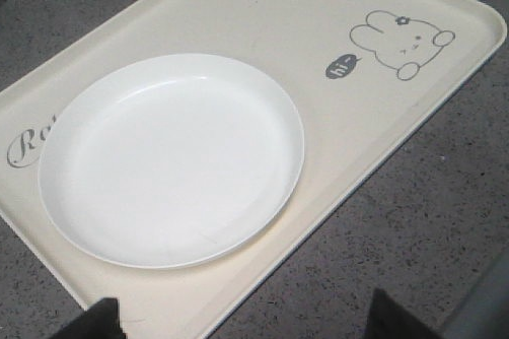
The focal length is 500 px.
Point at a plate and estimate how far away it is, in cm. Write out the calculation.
Location: (171, 161)
Edges: (40, 161), (302, 161)
Size in the image = 302 - 40 = 262 px
Actual size ≈ 18.6 cm
Distance = focal length * actual size / size in the image = 500 * 18.6 / 262 = 35.5 cm
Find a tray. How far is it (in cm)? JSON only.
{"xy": [365, 68], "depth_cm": 39.3}
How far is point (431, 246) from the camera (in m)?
0.311
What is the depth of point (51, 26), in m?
0.464
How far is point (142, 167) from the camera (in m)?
0.363
